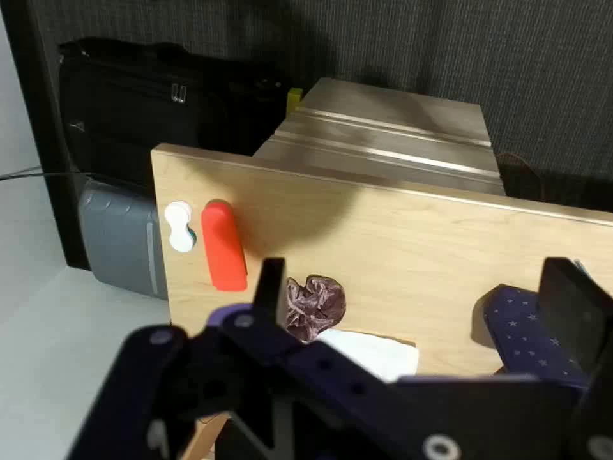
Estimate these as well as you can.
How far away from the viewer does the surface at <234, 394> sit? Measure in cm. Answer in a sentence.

In this image, the depth of the surface at <234, 394> is roughly 11.7 centimeters.

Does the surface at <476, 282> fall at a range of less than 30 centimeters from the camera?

Nope

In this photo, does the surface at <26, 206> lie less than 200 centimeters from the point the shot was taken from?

Yep

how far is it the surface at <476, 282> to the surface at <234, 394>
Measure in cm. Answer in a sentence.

The segment joining the surface at <476, 282> and the surface at <234, 394> has a length of 47.1 centimeters.

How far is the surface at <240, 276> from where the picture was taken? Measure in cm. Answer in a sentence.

From the viewpoint of this photo, the surface at <240, 276> is 57.1 centimeters away.

